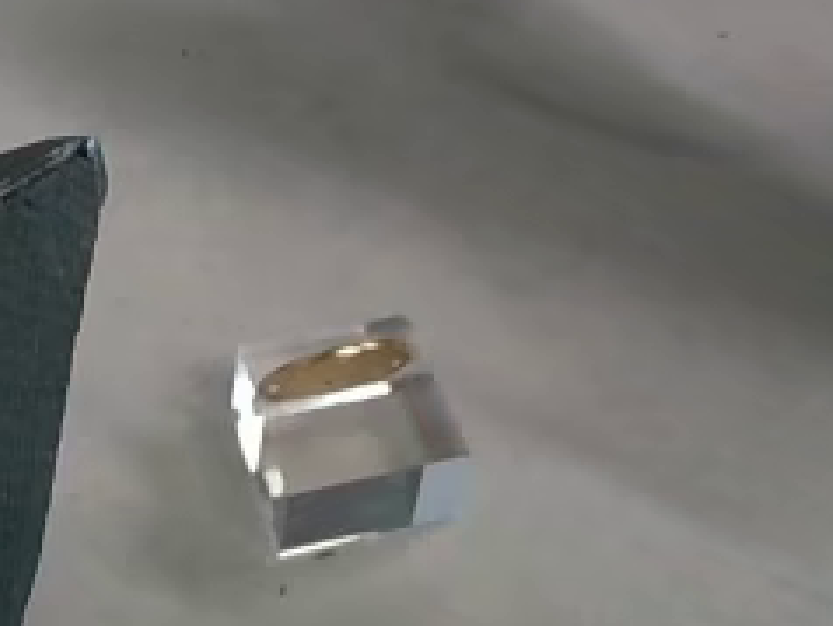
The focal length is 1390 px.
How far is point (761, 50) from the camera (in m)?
0.31
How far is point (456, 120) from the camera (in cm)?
27.7
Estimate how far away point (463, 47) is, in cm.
29.6
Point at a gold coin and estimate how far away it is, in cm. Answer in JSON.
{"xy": [348, 365], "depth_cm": 21.5}
